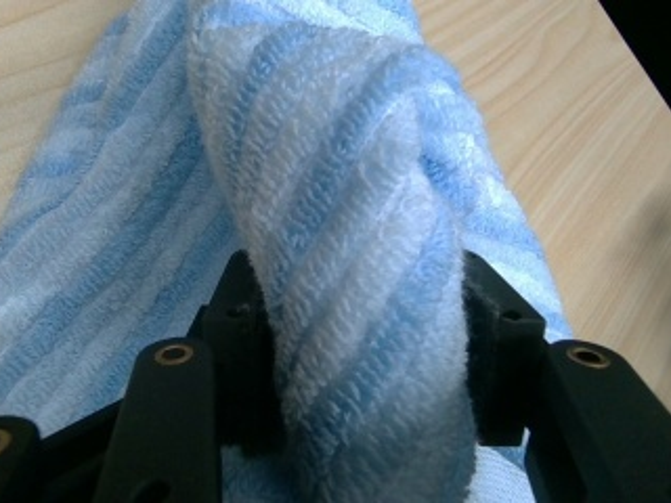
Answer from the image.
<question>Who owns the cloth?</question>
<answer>I can't tell from the photo who owns it.</answer>
<question>Find the distance between the towel @ [340, 210] and the camera.</question>
<answer>8 cm.</answer>
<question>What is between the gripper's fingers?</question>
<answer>A fold of the blue striped towel is between the gripper's fingers.</answer>
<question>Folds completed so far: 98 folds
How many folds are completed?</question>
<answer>So far, 98 folds have been completed.</answer>
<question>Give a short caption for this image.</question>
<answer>Robot gripper holding a blue striped towel</answer>
<question>whether the point at [556, 74] is farther from the viewer than the point at [586, 315]</question>
<answer>Yes.</answer>
